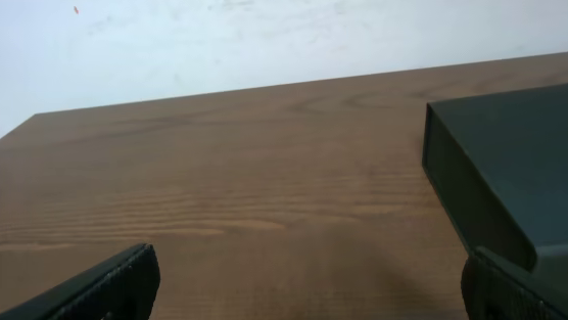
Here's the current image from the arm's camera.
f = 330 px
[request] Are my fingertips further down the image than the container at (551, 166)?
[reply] Yes.
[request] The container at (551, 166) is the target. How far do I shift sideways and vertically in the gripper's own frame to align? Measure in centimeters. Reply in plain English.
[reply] To line the gripper up with the container at (551, 166) in its own frame, it should move 17.5 centimetres to the right and 4.4 centimetres down.
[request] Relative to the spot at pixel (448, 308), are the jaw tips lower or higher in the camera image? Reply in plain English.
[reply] The jaw tips are higher in the camera image.
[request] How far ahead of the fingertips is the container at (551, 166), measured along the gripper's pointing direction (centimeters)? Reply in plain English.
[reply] Approximately 13.4 centimetres.
